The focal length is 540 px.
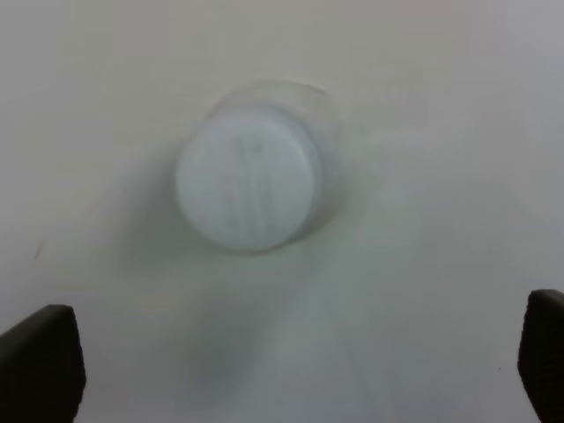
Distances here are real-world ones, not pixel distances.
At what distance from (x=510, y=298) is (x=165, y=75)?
8.39 inches

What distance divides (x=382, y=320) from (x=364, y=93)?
0.120 metres

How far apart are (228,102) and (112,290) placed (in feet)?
0.410

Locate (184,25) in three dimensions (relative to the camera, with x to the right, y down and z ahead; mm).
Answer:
(-51, -95, 275)

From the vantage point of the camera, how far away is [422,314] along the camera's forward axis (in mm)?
287

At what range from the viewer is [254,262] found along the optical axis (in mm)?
293

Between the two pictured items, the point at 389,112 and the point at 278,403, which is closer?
the point at 389,112

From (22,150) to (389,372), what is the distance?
234 mm

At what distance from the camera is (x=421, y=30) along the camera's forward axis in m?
0.263

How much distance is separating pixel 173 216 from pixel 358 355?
4.99 inches

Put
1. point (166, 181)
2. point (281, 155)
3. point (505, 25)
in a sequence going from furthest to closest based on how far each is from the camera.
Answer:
point (166, 181) > point (505, 25) > point (281, 155)

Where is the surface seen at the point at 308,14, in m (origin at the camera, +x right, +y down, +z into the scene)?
(0.012, -0.098, 0.268)

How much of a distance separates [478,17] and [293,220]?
0.177 metres

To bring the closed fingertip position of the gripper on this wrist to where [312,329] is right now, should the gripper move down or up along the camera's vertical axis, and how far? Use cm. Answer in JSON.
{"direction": "down", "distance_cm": 3.6}

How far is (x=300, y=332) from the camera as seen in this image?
297 mm

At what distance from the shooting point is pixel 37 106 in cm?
29.2

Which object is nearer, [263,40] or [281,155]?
[281,155]

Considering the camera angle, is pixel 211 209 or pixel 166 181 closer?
pixel 211 209

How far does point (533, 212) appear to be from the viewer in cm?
27.2

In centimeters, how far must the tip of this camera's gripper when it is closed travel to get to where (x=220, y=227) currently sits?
3.8

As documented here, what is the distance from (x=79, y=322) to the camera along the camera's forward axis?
31.2cm

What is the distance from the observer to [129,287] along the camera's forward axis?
304 mm

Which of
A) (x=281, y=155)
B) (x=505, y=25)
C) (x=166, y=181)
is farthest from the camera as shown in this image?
(x=166, y=181)

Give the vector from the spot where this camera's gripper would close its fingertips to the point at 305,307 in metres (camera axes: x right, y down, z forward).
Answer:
(0.008, 0.024, 0.174)

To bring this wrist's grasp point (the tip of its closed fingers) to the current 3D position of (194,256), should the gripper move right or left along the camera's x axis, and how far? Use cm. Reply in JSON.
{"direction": "left", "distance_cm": 5.3}

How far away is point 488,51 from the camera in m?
0.261

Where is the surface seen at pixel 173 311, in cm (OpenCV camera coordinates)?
(-6.3, 5.6, 30.4)
